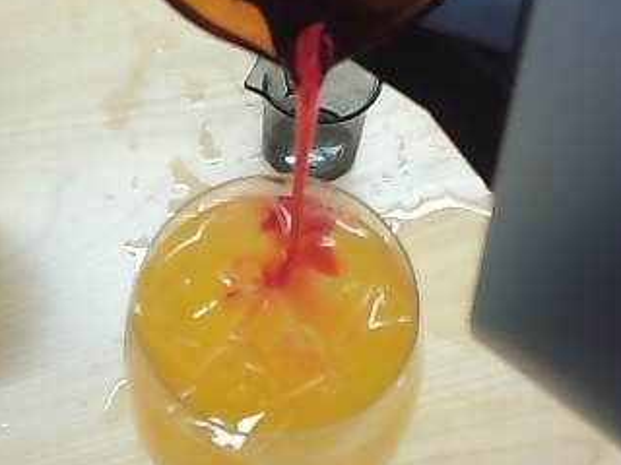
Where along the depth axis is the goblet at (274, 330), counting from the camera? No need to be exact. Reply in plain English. The goblet at (274, 330) lies at roughly 20 cm from the camera.
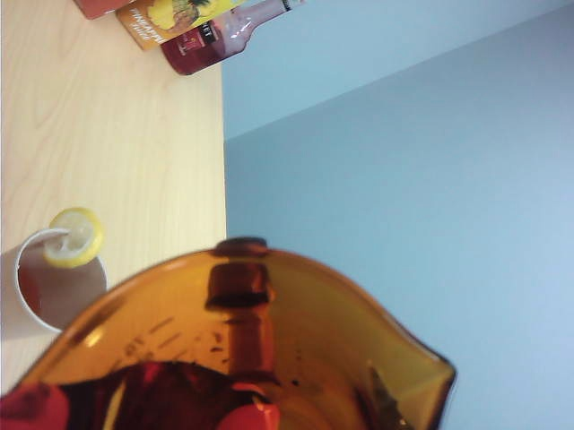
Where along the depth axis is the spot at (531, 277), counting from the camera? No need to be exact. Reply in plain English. The spot at (531, 277) lies at roughly 159 cm from the camera.
